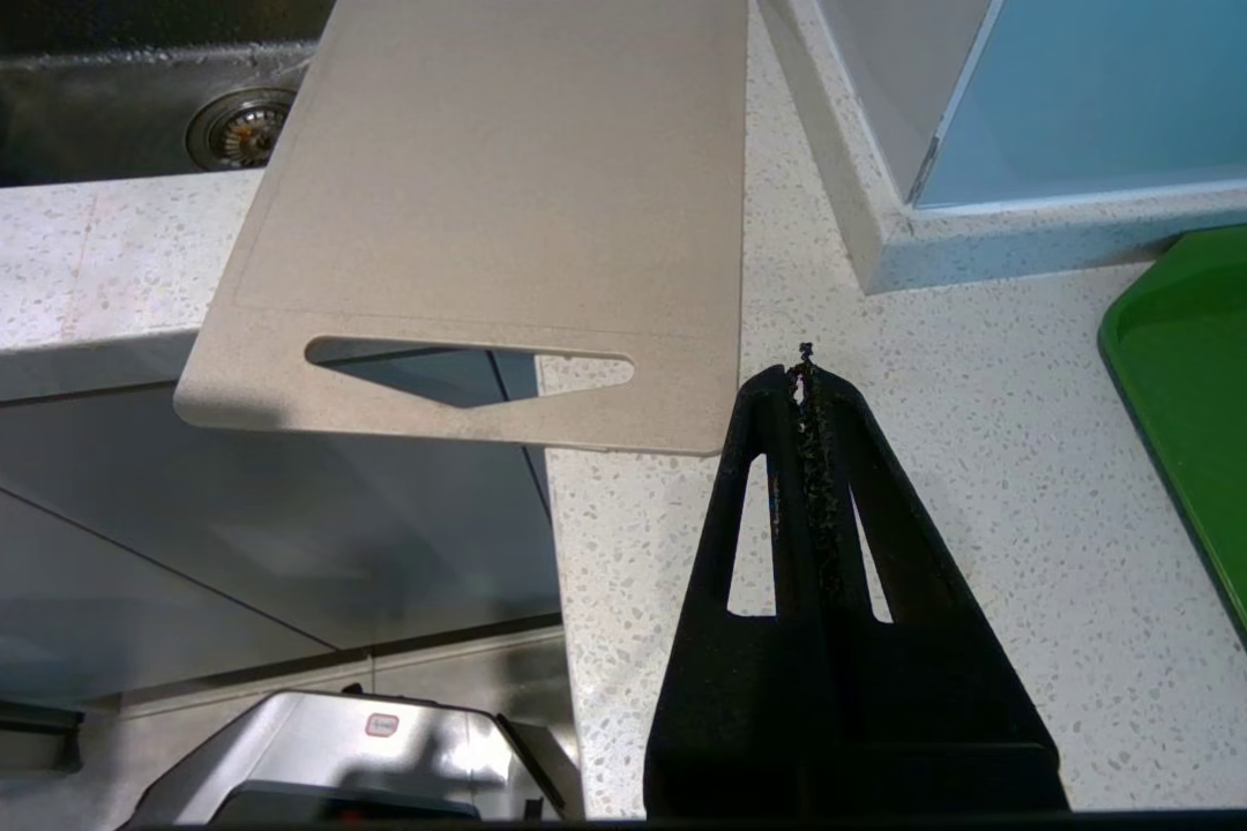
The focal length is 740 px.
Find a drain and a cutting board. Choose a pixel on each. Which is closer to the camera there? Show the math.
Drain: pixel (233, 130), depth ≈ 67.5 cm
Cutting board: pixel (500, 200), depth ≈ 40.2 cm
Depths: 40.2 < 67.5
Closer: cutting board
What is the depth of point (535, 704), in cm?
103.7
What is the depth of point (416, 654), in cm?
105.6
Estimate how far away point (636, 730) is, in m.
0.29
